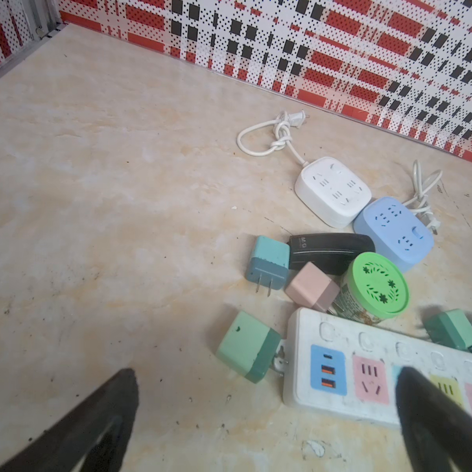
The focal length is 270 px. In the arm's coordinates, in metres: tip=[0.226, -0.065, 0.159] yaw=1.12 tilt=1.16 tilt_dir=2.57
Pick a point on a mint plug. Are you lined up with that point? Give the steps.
Mint plug: pixel (247, 345)
Going straight down, the gripper lands at: (207, 429)
Offset right in the image ≈ 0.024 m
Offset up in the image ≈ 0.055 m
Image right, in the arm's axes = (cos(yaw), sin(yaw)) = (cos(1.12), sin(1.12)) = (0.436, 0.900)
Image up, in the arm's axes = (-sin(yaw), cos(yaw)) = (-0.900, 0.436)
Move = offset right × image right + offset up × image up = 0.024 × (0.436, 0.900) + 0.055 × (-0.900, 0.436) = (-0.039, 0.046) m
Goal = tip + move = (0.226, -0.065) + (-0.039, 0.046) = (0.187, -0.019) m
Length of the move = √((-0.039)² + 0.046²) = 0.060 m
Lined up (within 0.02 m)? 0.060 ≥ 0.02, so no
